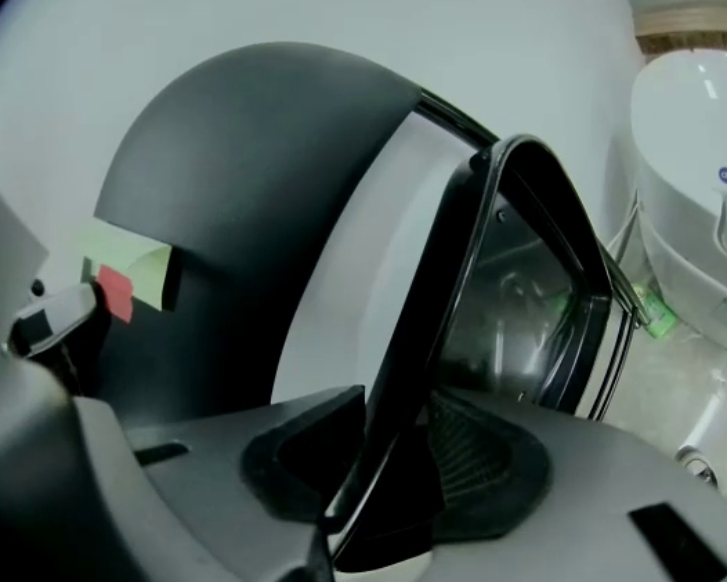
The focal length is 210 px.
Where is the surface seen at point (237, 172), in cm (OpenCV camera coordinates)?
(-8.1, -7.3, 11.2)

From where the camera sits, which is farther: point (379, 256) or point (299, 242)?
point (379, 256)

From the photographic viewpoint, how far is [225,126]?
0.343 ft

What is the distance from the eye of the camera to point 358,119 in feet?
0.407

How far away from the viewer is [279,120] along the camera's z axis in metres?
0.112

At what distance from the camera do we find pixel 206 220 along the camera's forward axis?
11.2cm

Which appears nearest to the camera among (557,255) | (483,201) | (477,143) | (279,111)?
(483,201)

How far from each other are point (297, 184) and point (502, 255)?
0.565 feet

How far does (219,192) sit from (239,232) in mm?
29

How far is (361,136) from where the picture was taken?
0.420 ft

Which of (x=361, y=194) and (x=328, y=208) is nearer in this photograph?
(x=328, y=208)

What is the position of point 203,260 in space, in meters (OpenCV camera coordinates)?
(-0.100, -0.018, 0.116)

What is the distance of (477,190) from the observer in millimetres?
91

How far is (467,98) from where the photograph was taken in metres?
0.158

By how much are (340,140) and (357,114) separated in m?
0.025

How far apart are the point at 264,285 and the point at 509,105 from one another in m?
0.330

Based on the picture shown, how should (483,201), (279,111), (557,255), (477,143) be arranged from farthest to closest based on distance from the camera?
(557,255) → (477,143) → (279,111) → (483,201)

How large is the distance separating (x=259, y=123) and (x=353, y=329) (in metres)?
0.191

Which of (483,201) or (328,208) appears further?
(328,208)

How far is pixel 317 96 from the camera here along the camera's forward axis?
0.370 ft

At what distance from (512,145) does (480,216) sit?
5.8cm

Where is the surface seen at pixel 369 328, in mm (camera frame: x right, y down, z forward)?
(6, 39, 219)

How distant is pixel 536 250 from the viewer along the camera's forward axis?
17.0 centimetres
